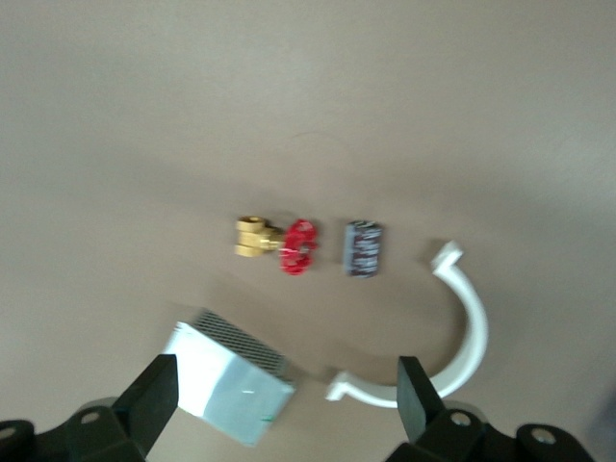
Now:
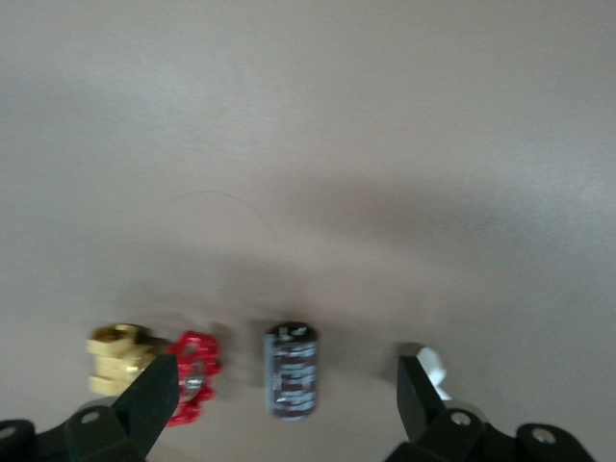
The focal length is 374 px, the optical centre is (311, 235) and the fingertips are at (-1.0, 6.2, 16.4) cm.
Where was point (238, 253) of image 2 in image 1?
[332, 174]
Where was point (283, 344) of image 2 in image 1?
[358, 229]
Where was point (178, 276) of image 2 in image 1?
[292, 187]
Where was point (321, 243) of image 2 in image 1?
[389, 170]
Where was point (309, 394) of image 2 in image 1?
[373, 261]
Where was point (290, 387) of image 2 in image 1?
[361, 255]
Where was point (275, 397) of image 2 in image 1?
[351, 263]
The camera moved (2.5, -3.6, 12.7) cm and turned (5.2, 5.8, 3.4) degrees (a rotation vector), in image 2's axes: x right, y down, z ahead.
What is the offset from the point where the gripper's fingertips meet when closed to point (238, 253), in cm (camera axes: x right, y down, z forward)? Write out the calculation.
Same point in image 1: (332, 174)
Lens distortion: small
With the camera's turn undone = (332, 174) rotated by (-5.2, -5.8, -3.4) degrees = (291, 208)
Shift in x = 291 - 238 = 53 px
Pixels from centre = 291 - 311 = -20 px
Depth = (focal length * move right - pixels from centre * move ahead) / shift = (374 * 2.5 - (-20) * 12.7) / 53 = (935 - (-254)) / 53 = 1189 / 53 = 22.4 cm
Right of the camera = (x - centre x) * depth / focal length = (238 - 311) * 22.4 / 374 = -4.4 cm
Down from the camera = (y - centre y) * depth / focal length = (253 - 235) * 22.4 / 374 = 1.1 cm
From the fingertips = (right, down, depth) - fingertips = (-4.4, 1.1, 22.4) - (-1.0, 6.2, 16.4) = (-3.4, -5.1, 6.0) cm
Between the fingers? no
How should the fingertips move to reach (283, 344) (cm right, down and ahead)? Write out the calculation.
Same point in image 1: (358, 229)
Lens distortion: small
With the camera's turn undone = (358, 229) rotated by (-5.2, -5.8, -3.4) degrees = (321, 261)
Shift in y = 261 - 344 = -83 px
Pixels from centre = 261 - 235 = 26 px
Depth = (focal length * move down - pixels from centre * move ahead) / shift = (374 * (-3.6) - 26 * 12.7) / (-83) = (-1346.4 - 330.2) / (-83) = -1676.6 / (-83) = 20.2 cm
Right of the camera = (x - centre x) * depth / focal length = (283 - 311) * 20.2 / 374 = -1.5 cm
Down from the camera = (y - centre y) * depth / focal length = (344 - 235) * 20.2 / 374 = 5.9 cm
From the fingertips = (right, down, depth) - fingertips = (-1.5, 5.9, 20.2) - (-1.0, 6.2, 16.4) = (-0.5, -0.3, 3.8) cm
Between the fingers? no
